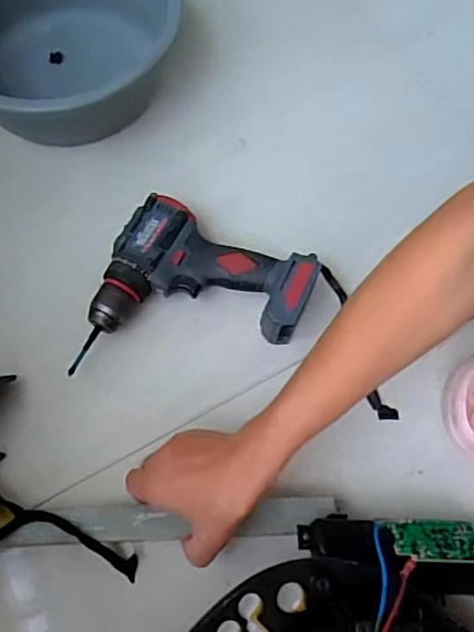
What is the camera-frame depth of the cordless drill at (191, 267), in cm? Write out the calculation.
Opposite edges: (144, 201), (75, 372)
True size across the line of sight ≈ 17.5 cm
Size in pixels = √((144 - 75)² + (372 - 201)²) = 184 px
Focal length ≈ 580 px
Depth = focal length · true size / size in pixels = 580 · 17.5 / 184 = 55.2 cm
